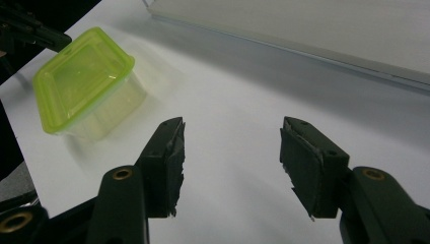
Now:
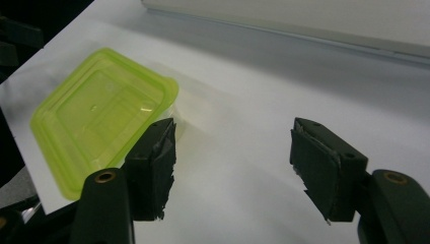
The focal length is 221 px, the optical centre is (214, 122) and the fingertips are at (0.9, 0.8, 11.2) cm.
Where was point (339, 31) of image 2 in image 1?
[338, 51]
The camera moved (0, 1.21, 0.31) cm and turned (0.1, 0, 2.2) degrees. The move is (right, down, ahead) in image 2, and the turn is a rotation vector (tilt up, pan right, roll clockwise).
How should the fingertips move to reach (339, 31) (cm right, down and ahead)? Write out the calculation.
Same point in image 1: (338, 51)
Lens distortion: small
Without the rotation = (338, 51) rotated by (-0.1, 0, -2.2) degrees = (335, 47)
Parallax in y = 47 - 31 = 16 px
Pixels from centre = 47 - 122 = -75 px
Depth = (focal length * move down - pixels from centre * move ahead) / parallax = (221 * 1.21 - (-75) * 0.31) / 16 = (267.41 - (-23.25)) / 16 = 290.66 / 16 = 18.2 cm
Right of the camera ≈ 10.5 cm
Down from the camera ≈ -7.6 cm
Offset = (right, down, depth) - fingertips = (10.5, -7.6, 18.2) - (0.9, 0.8, 11.2) = (9.6, -8.4, 7.0) cm
Between the fingers? no
